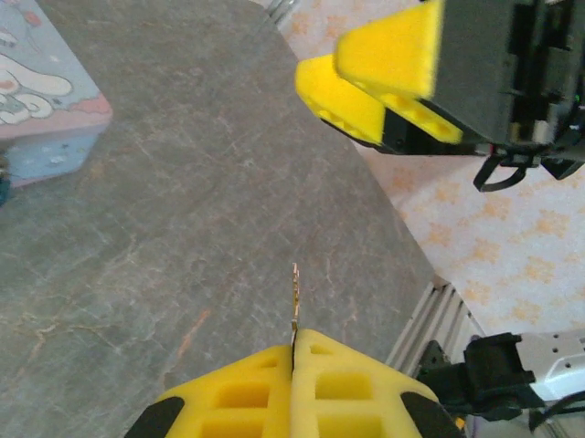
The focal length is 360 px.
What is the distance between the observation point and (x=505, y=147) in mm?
166

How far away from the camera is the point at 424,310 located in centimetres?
63.8

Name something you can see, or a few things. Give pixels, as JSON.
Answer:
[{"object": "key", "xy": [295, 294]}]

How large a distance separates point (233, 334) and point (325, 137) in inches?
18.16

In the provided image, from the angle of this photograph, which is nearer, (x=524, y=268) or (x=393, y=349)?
(x=393, y=349)

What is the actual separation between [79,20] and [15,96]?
23.4 cm

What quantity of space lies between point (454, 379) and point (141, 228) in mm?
430

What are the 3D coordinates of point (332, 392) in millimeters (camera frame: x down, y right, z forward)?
(35, 9, 72)

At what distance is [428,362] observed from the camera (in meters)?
0.55

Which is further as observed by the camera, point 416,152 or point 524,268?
point 524,268

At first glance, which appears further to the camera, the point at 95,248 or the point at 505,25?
the point at 95,248

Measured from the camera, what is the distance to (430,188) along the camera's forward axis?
75.1 centimetres

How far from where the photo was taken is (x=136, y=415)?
10.26 inches

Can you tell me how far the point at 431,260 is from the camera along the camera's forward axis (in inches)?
30.96

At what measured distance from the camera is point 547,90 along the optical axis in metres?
0.14

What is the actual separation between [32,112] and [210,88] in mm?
311

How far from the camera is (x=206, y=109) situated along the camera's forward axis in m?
0.49

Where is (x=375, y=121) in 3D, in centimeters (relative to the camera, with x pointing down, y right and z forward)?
(-5.6, 5.0, 20.6)
